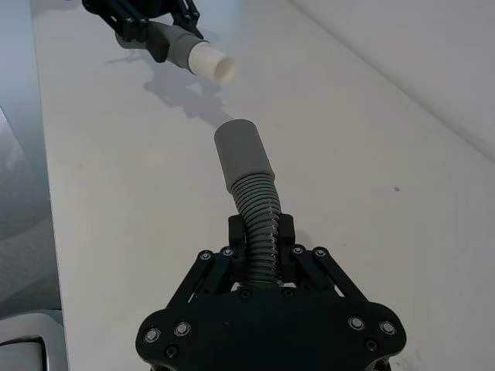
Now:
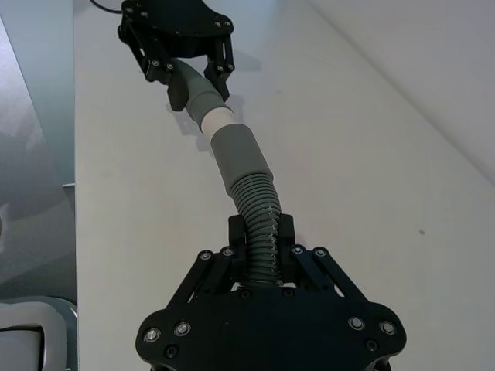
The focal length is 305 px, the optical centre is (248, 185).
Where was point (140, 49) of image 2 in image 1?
moved
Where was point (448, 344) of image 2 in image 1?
[423, 284]
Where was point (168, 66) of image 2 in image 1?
moved
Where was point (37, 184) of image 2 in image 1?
[22, 201]
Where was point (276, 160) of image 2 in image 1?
hidden
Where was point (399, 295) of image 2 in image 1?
[374, 247]
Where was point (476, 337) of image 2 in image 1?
[448, 275]
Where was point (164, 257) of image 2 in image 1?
[143, 234]
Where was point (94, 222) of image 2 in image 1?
[72, 209]
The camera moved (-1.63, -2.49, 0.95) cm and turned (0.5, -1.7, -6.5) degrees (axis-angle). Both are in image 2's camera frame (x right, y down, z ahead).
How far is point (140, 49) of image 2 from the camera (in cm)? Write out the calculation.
Match in image 1: it moved, so can't triangulate
Estimated depth ≈ 24.2 cm
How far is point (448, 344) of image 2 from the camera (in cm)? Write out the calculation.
Match in image 1: (423, 284)
Lens distortion: small
Corrected for the turn = (423, 284) rotated by (-0.5, 1.7, 6.5) degrees = (423, 309)
Disparity in y = 309 - 344 = -35 px
Pixels from centre = 309 - 185 = 124 px
Depth = (focal length · move down - pixels from centre · move ahead) / disparity = (305 · (-2.49) - 124 · 0.95) / (-35) = (-759.45 - 117.8) / (-35) = -877.25 / (-35) = 25.1 cm
